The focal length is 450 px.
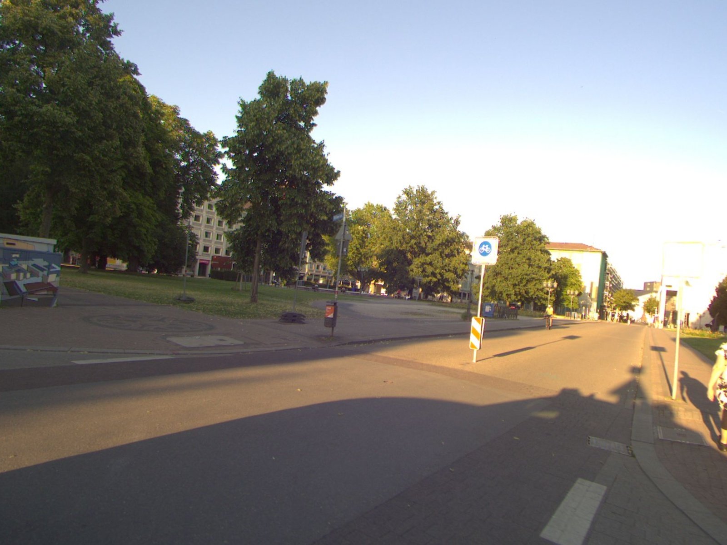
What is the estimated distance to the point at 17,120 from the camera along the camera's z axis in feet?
65.8

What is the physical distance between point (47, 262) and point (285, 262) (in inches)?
327

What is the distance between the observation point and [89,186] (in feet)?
75.1

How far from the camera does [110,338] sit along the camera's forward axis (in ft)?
30.0

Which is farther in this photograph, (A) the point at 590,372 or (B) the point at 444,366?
(A) the point at 590,372

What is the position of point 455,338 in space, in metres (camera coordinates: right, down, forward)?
(3.88, 2.65, 18.53)

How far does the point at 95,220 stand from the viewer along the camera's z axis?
29038 millimetres

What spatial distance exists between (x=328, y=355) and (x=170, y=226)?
44976mm

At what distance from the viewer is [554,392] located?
8.36 metres

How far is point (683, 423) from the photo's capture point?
6.99 m

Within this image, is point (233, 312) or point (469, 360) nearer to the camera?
point (469, 360)

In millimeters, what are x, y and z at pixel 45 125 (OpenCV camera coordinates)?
(-13298, -5931, 19841)

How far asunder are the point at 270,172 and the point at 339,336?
890 cm

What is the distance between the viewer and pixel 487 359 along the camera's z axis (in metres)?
11.5

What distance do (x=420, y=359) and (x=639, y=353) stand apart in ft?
47.2

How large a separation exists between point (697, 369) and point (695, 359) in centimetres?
409

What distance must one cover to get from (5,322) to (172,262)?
49209mm

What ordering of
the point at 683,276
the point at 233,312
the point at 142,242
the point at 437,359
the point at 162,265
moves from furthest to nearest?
the point at 162,265, the point at 142,242, the point at 233,312, the point at 437,359, the point at 683,276

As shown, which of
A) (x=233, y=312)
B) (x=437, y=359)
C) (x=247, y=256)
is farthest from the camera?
(x=247, y=256)

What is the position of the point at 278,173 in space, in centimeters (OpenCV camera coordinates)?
(-343, -386, 1866)

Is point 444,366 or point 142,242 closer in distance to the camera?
point 444,366

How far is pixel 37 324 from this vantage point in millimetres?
9922

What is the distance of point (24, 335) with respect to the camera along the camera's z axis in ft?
28.4
